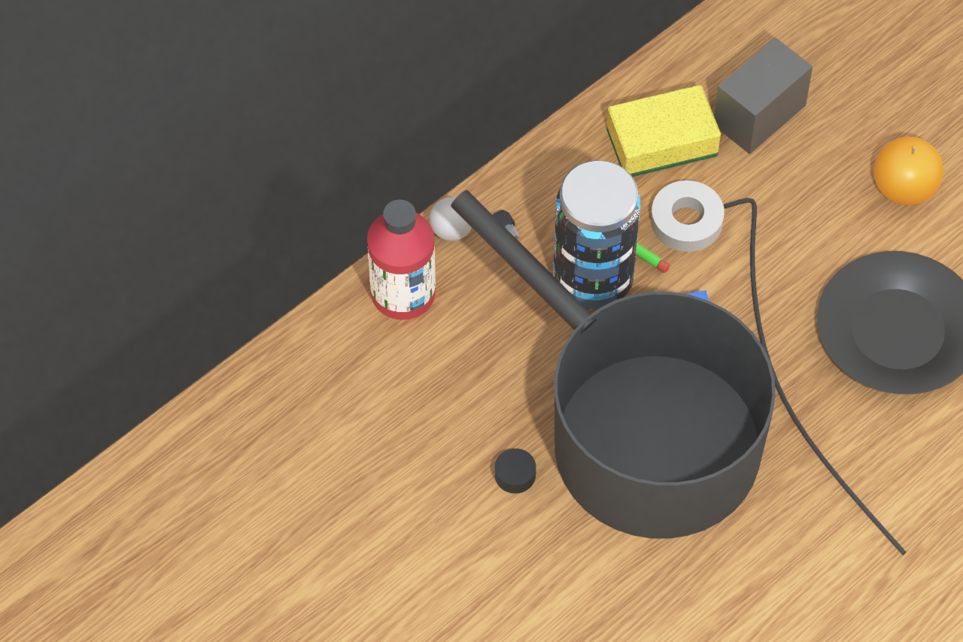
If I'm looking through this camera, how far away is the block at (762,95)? 2.74 meters
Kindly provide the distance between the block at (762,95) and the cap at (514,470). 0.46 meters
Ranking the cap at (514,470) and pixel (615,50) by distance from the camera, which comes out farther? pixel (615,50)
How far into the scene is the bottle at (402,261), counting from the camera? 2.60 meters
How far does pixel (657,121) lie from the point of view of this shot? 2.76 meters
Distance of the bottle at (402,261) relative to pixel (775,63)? 0.44 meters
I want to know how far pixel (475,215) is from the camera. 2.59 meters
